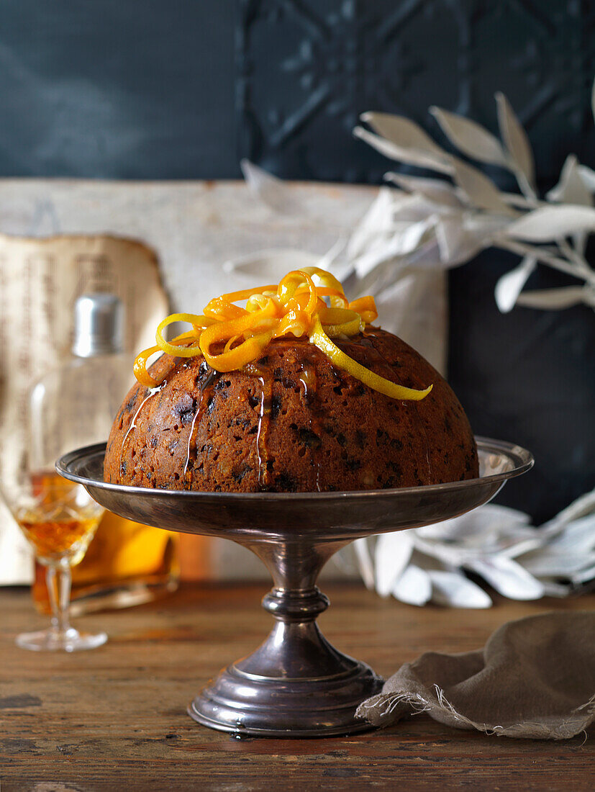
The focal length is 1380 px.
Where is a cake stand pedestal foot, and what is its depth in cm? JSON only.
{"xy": [290, 662], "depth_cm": 71.0}
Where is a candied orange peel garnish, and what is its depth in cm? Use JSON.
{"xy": [272, 322], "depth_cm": 67.9}
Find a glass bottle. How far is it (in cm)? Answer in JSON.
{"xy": [89, 422], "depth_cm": 94.3}
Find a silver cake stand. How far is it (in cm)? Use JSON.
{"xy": [293, 564], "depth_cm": 71.0}
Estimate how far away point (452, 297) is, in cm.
99.7
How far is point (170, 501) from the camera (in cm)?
62.8
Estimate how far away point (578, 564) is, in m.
0.93
